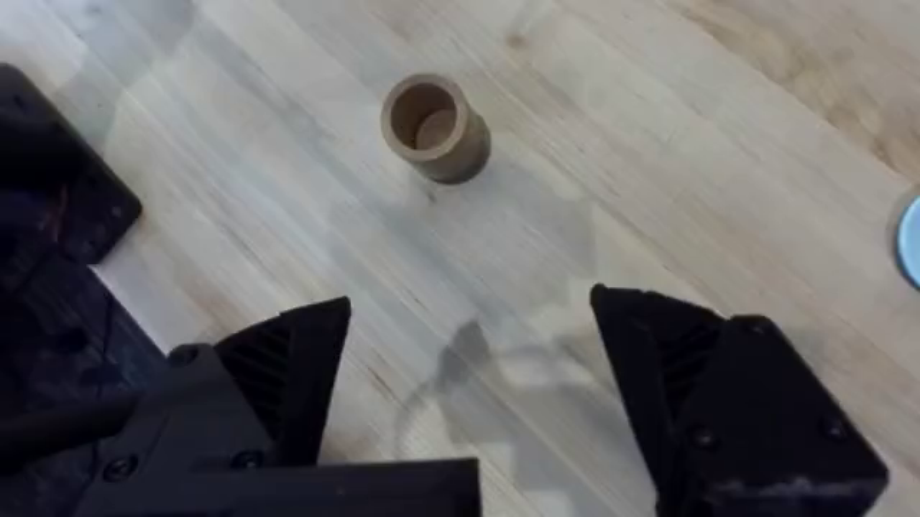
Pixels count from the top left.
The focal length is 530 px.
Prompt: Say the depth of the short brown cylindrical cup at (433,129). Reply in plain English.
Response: The distance between the lens and the short brown cylindrical cup at (433,129) is 38.4 cm.

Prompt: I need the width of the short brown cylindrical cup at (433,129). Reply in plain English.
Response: The estimated width of the short brown cylindrical cup at (433,129) is 5.4 cm.

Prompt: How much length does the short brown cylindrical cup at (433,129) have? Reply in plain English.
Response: The longest measurement of the short brown cylindrical cup at (433,129) is around 8.1 cm.

